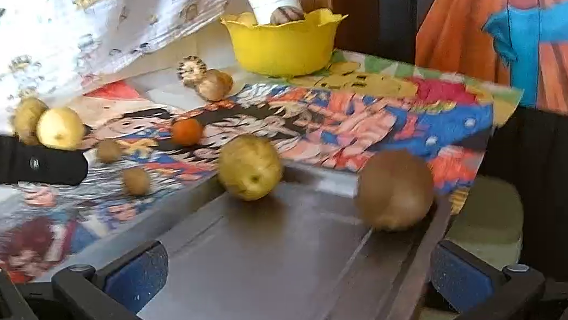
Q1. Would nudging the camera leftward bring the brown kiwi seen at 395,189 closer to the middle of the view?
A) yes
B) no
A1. B) no

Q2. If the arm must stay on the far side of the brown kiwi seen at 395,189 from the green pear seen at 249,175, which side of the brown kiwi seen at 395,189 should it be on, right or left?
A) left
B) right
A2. B) right

